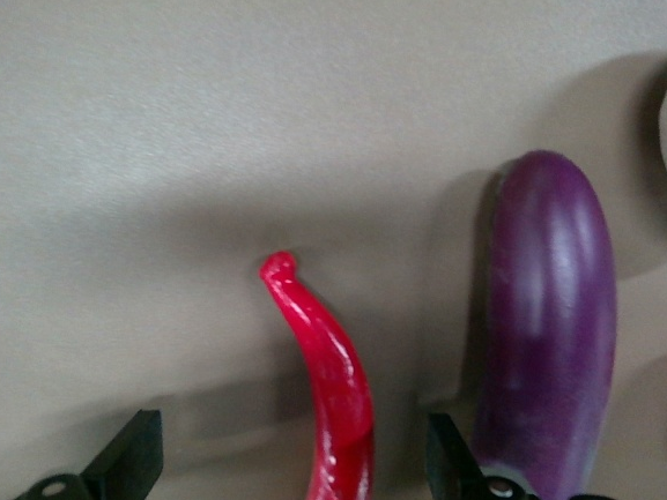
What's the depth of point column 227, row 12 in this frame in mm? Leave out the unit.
142
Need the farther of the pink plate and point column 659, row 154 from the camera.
Pink plate not found.
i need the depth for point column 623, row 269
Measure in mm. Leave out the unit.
181
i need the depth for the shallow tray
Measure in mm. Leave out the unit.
No shallow tray in this image.
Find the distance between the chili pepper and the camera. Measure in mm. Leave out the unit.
148
